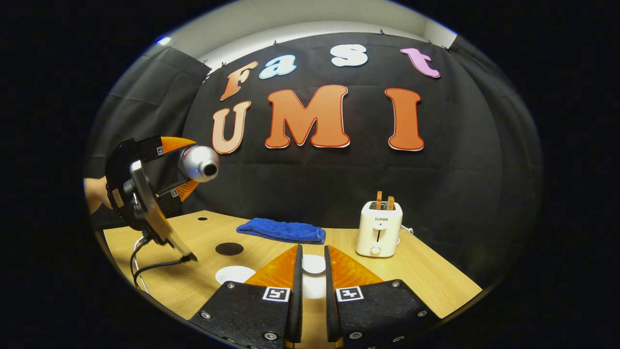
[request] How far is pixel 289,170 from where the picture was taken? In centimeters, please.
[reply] 64.2 cm
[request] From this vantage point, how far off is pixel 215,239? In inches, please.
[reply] 17.8 in
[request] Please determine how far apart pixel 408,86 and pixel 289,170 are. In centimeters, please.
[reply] 67.3 cm
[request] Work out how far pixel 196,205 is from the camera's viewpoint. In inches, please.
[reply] 31.9 in
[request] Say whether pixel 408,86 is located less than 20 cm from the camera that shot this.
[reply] Nope
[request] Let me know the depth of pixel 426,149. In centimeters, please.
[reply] 46.0 cm
